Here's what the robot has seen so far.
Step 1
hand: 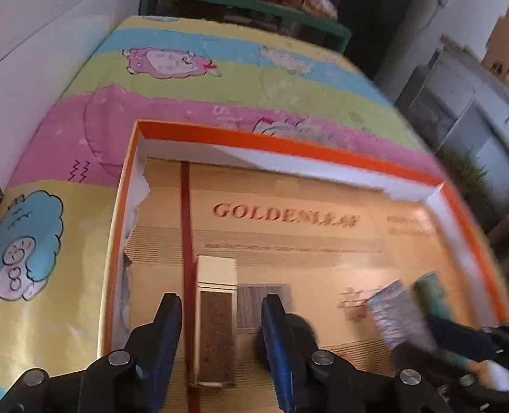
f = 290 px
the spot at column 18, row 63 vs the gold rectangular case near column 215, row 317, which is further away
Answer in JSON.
{"result": "spot at column 18, row 63"}
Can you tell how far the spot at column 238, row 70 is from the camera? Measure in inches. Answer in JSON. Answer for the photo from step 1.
{"result_in": 14.0}
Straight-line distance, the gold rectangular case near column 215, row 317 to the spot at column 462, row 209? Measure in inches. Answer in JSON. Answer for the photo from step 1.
{"result_in": 10.6}
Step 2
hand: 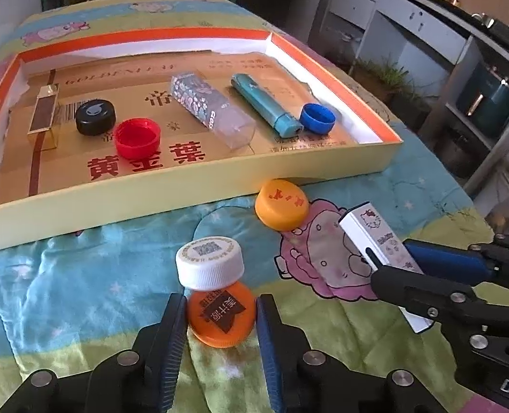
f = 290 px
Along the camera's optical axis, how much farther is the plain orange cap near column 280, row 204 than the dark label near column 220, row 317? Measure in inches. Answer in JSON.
{"result_in": 2.0}
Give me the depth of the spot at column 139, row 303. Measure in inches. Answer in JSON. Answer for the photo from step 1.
{"result_in": 4.9}
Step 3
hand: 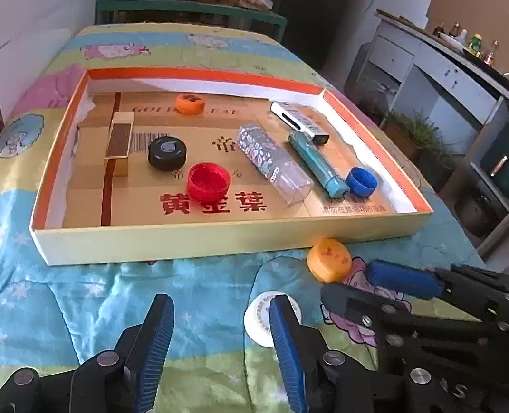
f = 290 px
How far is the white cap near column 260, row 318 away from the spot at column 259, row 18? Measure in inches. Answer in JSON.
{"result_in": 51.5}
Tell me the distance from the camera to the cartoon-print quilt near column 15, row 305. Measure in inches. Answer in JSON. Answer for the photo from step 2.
{"result_in": 3.9}
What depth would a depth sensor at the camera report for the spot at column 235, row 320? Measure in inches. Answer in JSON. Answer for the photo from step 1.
{"result_in": 4.7}
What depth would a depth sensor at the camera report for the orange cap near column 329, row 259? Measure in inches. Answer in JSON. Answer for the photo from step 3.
{"result_in": 7.3}
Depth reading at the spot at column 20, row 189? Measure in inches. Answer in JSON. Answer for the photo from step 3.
{"result_in": 6.5}
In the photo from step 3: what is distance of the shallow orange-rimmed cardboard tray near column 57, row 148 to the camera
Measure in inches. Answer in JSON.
{"result_in": 6.6}
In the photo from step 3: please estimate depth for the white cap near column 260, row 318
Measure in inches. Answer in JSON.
{"result_in": 5.7}
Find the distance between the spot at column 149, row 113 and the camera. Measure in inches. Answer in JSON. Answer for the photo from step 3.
{"result_in": 10.6}
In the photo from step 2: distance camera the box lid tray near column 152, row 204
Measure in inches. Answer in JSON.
{"result_in": 5.7}
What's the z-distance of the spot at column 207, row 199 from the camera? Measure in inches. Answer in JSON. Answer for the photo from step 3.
{"result_in": 8.0}
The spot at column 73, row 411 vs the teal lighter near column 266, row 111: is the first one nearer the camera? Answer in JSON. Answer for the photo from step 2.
{"result": true}
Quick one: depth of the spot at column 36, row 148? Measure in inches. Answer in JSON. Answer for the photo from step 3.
{"result_in": 7.8}
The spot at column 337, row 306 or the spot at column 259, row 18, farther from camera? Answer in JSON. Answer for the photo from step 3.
{"result": "spot at column 259, row 18"}
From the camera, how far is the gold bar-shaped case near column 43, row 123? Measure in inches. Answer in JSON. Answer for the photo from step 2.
{"result_in": 6.0}
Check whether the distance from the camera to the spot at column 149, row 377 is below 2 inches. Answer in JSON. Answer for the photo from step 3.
{"result": false}
